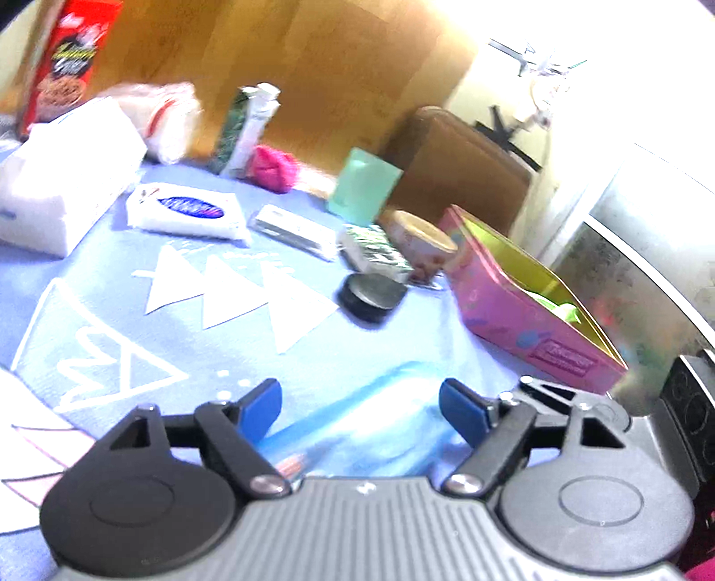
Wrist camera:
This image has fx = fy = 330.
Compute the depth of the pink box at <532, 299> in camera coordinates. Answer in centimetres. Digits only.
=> 31.9
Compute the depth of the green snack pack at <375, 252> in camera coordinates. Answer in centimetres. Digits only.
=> 32.3
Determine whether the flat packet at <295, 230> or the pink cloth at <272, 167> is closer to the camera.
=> flat packet
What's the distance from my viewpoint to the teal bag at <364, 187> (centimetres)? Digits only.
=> 43.6
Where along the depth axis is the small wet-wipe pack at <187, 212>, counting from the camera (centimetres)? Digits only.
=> 22.8
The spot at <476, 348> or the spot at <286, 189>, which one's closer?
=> spot at <476, 348>
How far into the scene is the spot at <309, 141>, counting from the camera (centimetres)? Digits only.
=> 48.4
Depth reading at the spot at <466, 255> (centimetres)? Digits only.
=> 40.9
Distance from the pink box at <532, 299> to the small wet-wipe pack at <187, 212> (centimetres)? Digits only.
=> 33.4
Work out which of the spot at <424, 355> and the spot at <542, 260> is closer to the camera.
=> spot at <424, 355>
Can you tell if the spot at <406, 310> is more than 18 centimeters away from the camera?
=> yes
